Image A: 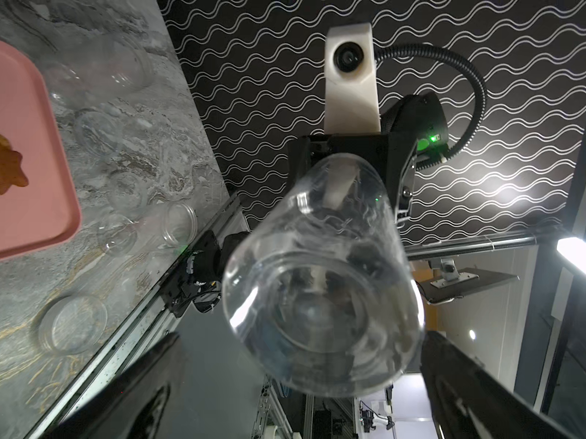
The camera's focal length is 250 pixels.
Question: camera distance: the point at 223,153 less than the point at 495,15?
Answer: no

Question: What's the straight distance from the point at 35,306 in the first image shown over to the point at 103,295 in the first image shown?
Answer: 7.6 centimetres

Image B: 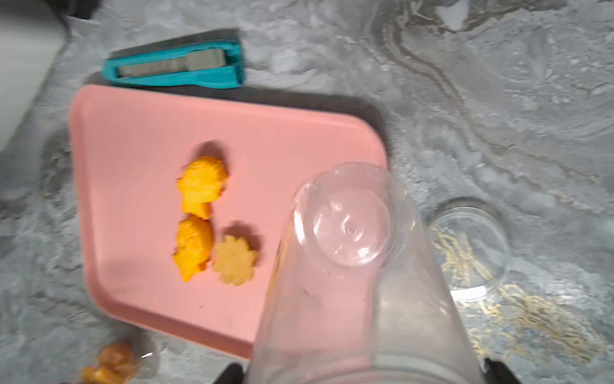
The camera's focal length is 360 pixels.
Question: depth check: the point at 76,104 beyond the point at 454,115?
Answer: yes

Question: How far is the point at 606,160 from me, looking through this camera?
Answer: 20.2 centimetres

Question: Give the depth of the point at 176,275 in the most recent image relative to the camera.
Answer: 38.3 centimetres

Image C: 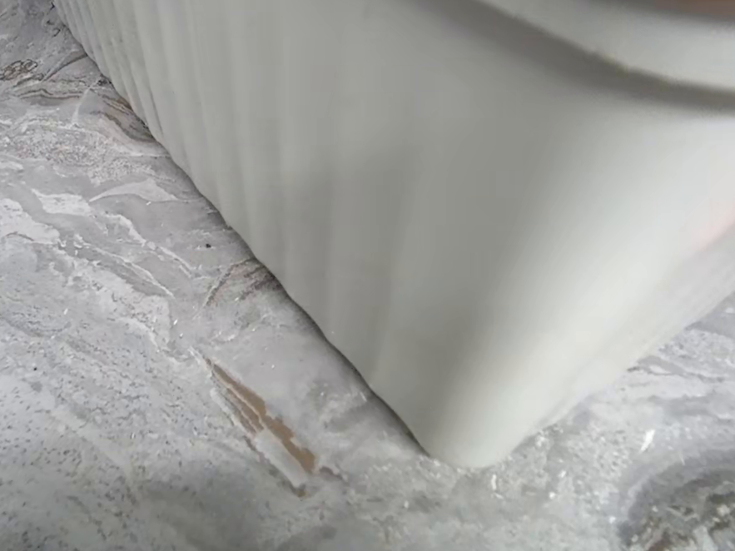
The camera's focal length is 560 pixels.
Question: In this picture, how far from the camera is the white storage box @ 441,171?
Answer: 10.4 centimetres

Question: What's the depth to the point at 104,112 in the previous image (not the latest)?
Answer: 37.2 centimetres

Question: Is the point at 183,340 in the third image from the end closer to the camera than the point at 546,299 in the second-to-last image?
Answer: no

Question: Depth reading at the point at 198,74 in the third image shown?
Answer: 16.1 centimetres

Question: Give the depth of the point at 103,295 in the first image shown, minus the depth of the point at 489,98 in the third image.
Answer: 28.0 centimetres

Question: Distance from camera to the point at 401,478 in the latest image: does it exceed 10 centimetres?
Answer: yes

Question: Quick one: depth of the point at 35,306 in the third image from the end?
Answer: 29.6 centimetres

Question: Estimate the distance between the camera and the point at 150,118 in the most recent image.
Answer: 22.3 centimetres

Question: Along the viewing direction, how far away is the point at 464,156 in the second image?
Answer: 24.1 centimetres

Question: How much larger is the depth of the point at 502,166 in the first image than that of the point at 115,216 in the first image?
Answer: 20.8 centimetres

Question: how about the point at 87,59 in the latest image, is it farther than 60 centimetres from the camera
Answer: no

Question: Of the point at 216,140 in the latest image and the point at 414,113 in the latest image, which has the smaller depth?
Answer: the point at 414,113 in the latest image

